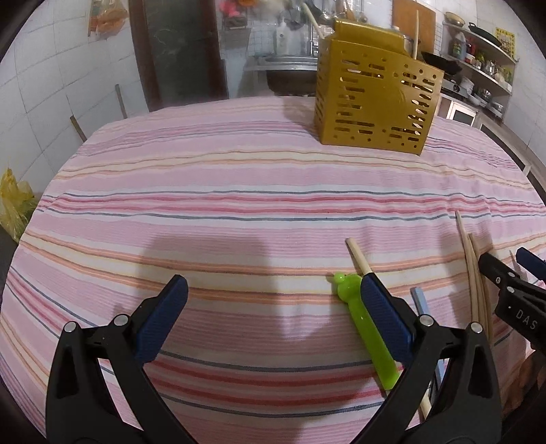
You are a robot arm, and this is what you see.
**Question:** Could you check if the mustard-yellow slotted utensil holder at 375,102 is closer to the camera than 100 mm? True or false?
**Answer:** false

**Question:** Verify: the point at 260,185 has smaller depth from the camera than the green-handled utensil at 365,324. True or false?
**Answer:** false

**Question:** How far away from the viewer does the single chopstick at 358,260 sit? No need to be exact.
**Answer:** 138 mm

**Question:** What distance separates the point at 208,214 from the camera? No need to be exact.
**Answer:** 168 mm

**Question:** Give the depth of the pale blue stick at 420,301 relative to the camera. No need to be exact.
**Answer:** 110 mm

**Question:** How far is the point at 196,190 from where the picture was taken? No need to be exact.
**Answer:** 187 mm

